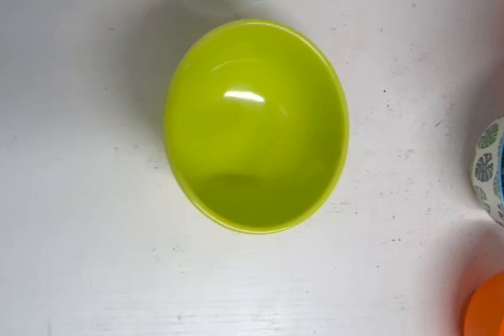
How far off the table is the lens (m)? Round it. 0.27 m.
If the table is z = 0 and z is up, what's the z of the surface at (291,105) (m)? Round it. 0.03 m.
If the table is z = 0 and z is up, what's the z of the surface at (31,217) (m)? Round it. 0.00 m.
